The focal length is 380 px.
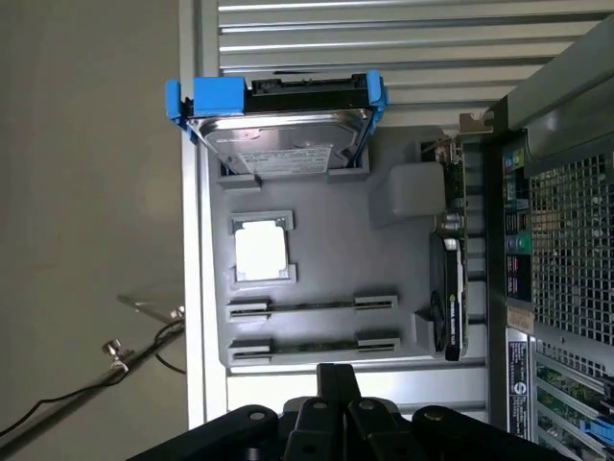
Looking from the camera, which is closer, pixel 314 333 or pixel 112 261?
pixel 314 333

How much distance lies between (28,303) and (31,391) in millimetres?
278

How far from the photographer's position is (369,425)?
0.314ft

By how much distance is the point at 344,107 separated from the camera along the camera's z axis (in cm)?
19.2

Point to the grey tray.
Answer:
(317, 259)

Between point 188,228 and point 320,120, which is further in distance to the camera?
point 188,228

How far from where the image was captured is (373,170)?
340 millimetres

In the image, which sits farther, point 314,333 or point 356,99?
point 314,333

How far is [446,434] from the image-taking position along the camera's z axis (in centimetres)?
9.3

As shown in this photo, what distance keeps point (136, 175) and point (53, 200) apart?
281 millimetres

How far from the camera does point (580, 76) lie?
0.215 meters

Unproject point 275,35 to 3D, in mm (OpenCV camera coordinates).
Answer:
(-29, -190, 357)

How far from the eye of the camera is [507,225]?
0.324 metres

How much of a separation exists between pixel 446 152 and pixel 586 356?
0.514 feet

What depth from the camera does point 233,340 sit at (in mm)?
335

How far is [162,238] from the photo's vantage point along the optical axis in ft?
3.884

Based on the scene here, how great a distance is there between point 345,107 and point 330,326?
20.3cm

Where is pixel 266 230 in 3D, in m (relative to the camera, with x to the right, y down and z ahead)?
(-0.034, -0.003, 0.326)

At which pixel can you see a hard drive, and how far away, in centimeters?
(282, 145), 23.3 centimeters
